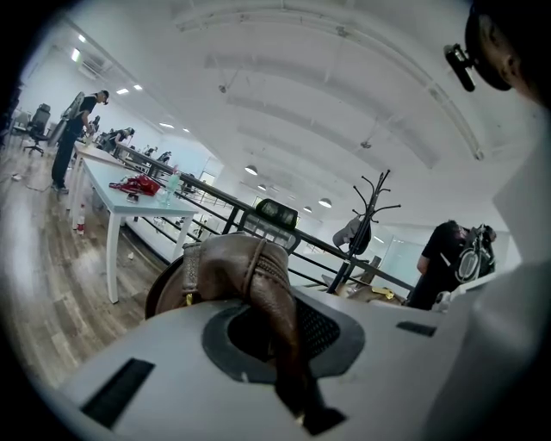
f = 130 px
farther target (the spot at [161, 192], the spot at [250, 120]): spot at [250, 120]
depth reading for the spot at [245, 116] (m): 3.47
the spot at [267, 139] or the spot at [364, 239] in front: spot at [364, 239]
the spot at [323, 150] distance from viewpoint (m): 3.62
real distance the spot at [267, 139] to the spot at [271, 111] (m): 1.14
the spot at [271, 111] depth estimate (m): 3.05
